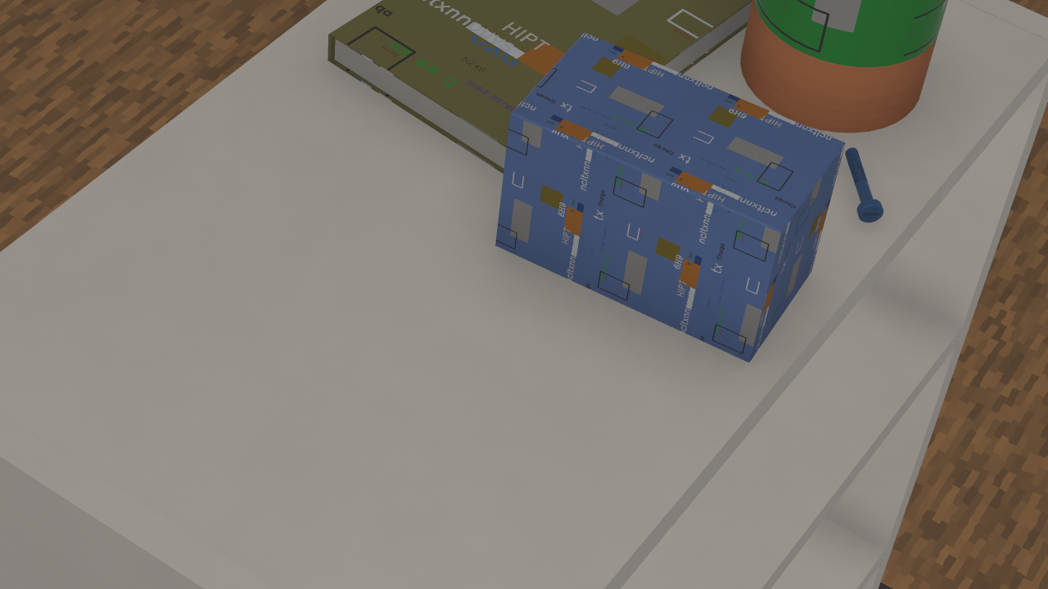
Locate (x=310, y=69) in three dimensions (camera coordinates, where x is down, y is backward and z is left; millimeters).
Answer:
(-105, -1003, 99)

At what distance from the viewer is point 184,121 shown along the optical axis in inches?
38.22

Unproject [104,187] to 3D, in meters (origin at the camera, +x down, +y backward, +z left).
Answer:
(-0.046, -0.936, 0.182)

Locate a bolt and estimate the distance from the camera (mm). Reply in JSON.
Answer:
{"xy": [867, 204], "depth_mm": 957}

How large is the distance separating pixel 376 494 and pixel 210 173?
0.192 metres

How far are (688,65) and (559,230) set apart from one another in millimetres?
161

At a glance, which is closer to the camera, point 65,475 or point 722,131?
point 65,475

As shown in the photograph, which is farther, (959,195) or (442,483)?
(959,195)

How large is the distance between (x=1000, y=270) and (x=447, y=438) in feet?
7.029

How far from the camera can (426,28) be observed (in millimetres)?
1006

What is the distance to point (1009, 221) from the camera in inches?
116.45

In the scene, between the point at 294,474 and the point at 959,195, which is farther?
the point at 959,195

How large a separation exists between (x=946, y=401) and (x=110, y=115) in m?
1.182

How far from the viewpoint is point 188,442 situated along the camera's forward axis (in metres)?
0.842

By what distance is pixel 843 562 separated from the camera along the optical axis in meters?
1.352

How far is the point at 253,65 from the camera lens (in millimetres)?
1002

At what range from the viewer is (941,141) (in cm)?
100.8

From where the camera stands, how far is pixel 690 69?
1.029m
